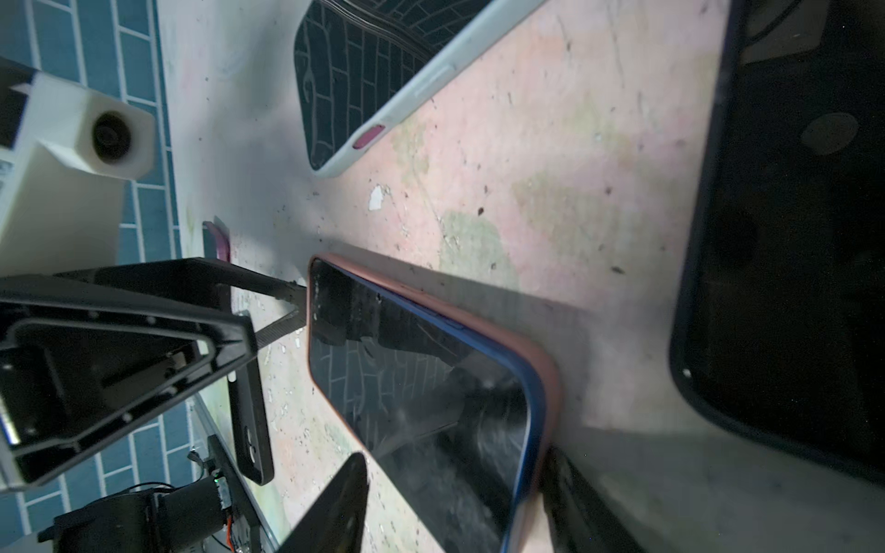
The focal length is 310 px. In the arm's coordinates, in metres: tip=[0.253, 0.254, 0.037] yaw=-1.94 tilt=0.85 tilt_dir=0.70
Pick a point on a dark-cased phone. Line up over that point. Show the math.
Dark-cased phone: pixel (789, 240)
Going straight down, the gripper lands at: (461, 457)
Gap right in the image: about 0.067 m
Gap up in the image: about 0.061 m
Image right, in the arm's axes = (cos(yaw), sin(yaw)) = (cos(-1.94), sin(-1.94)) = (-0.361, -0.933)
Image up, in the arm's axes = (-sin(yaw), cos(yaw)) = (0.933, -0.361)
Move = gap right * image right + gap up * image up = 0.067 * (-0.361, -0.933) + 0.061 * (0.933, -0.361) = (0.033, -0.085) m
New position = tip + move = (0.253, 0.254) + (0.033, -0.085) = (0.286, 0.169) m
Length of the move = sqrt(0.033^2 + (-0.085)^2) = 0.091 m
Lined up already (within 0.02 m)? 0.091 >= 0.02, so no
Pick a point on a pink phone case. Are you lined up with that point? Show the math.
Pink phone case: pixel (551, 383)
Going straight down, the gripper lands at: (461, 457)
Gap right in the image: about 0.024 m
Gap up in the image: about 0.026 m
Image right, in the arm's axes = (cos(yaw), sin(yaw)) = (cos(-1.94), sin(-1.94)) = (-0.361, -0.933)
Image up, in the arm's axes = (-sin(yaw), cos(yaw)) = (0.933, -0.361)
Move = gap right * image right + gap up * image up = 0.024 * (-0.361, -0.933) + 0.026 * (0.933, -0.361) = (0.016, -0.032) m
New position = tip + move = (0.253, 0.254) + (0.016, -0.032) = (0.269, 0.222) m
Length of the move = sqrt(0.016^2 + (-0.032)^2) = 0.036 m
Lined up (within 0.02 m)? 0.036 >= 0.02, so no
